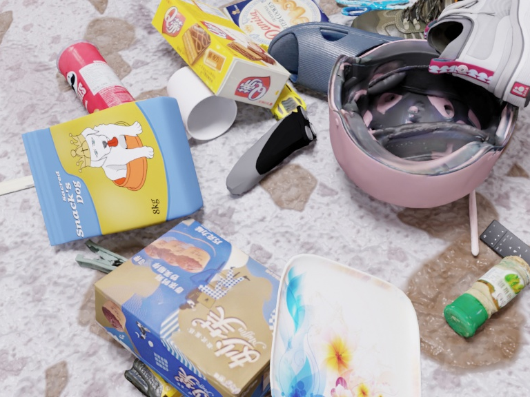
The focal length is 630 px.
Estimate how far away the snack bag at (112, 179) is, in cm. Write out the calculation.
Endpoints: (35, 191), (190, 150)
Physical span ≈ 20.6 cm
Span in pixels = √((190 − 35)² + (191 − 150)²) = 160 px
Depth = focal length × physical span / span in pixels = 630 × 20.6 / 160 = 81.1 cm
